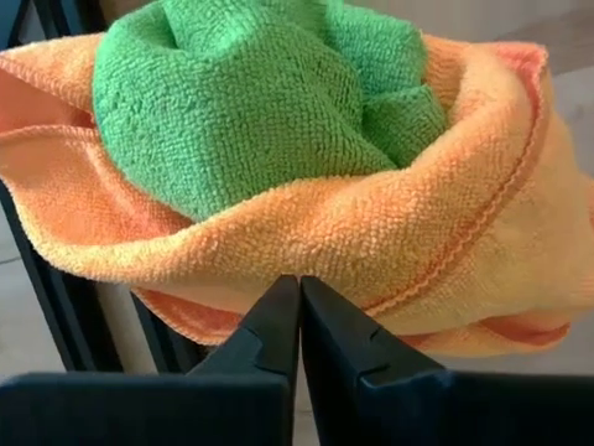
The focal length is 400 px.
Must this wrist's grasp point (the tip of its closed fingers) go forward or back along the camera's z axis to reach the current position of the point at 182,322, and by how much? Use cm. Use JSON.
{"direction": "forward", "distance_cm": 4.5}

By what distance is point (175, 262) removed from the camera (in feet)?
0.38

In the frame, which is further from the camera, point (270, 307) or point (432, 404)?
point (270, 307)

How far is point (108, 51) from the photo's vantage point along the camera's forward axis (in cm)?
12.1

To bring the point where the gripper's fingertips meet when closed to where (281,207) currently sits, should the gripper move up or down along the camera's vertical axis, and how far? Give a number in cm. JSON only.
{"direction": "up", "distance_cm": 2.4}

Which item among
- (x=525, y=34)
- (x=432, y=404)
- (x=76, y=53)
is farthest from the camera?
(x=525, y=34)

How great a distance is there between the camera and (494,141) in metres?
0.11

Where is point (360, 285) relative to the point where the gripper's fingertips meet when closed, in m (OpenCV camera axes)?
(0.016, -0.003, 0.003)

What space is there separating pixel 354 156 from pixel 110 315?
16.9 cm

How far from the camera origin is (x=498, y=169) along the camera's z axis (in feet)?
0.38

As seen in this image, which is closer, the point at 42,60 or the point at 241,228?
the point at 241,228

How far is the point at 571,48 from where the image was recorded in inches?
6.65

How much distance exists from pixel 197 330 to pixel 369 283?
7.7cm

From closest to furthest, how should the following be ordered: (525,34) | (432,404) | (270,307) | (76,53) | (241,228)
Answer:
(432,404) → (270,307) → (241,228) → (76,53) → (525,34)

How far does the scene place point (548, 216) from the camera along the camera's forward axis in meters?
0.12

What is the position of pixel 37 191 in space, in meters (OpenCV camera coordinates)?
(-0.102, -0.012, 0.149)

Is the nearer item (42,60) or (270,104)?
(270,104)

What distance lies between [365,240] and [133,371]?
0.18 metres

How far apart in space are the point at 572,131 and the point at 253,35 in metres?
0.14

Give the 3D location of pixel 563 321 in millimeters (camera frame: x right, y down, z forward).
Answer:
(108, 40, 170)

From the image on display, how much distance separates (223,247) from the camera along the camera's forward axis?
0.363 feet

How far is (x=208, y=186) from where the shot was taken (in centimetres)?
11.4

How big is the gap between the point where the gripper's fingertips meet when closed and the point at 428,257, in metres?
0.04

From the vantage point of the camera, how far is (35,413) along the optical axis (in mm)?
33

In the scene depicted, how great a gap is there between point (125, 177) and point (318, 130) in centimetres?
7.1

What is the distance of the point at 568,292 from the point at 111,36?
0.17 m

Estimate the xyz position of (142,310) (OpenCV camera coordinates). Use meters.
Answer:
(-0.078, 0.044, 0.198)
